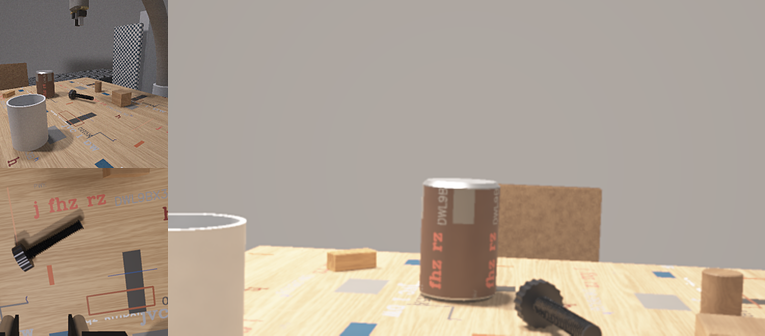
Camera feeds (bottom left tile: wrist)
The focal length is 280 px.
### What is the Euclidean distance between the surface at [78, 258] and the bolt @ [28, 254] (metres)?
0.078 m

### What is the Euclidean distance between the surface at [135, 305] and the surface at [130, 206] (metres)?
0.150 m

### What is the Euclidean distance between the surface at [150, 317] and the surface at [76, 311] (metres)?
0.113 m

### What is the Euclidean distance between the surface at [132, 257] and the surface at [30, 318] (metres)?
0.180 m

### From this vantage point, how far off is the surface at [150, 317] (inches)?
17.4 in

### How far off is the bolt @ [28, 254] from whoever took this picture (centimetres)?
37.5 cm

